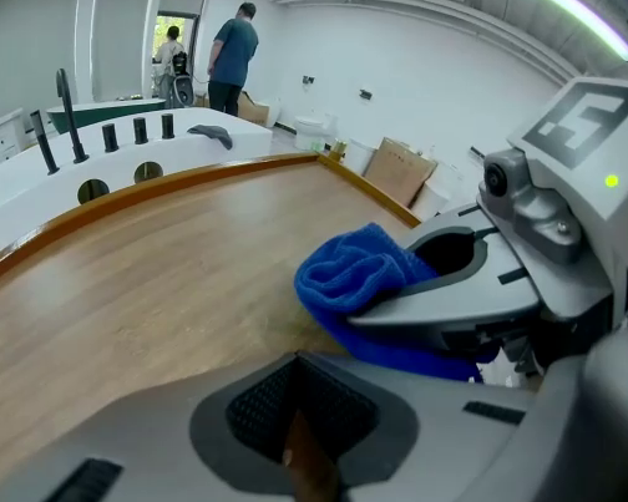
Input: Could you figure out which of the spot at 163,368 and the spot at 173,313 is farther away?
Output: the spot at 173,313
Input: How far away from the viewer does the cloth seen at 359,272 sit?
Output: ~4 inches
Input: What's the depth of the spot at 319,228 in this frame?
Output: ~8 inches
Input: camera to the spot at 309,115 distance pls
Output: ~117 inches
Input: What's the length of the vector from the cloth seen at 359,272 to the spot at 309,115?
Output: ~148 inches
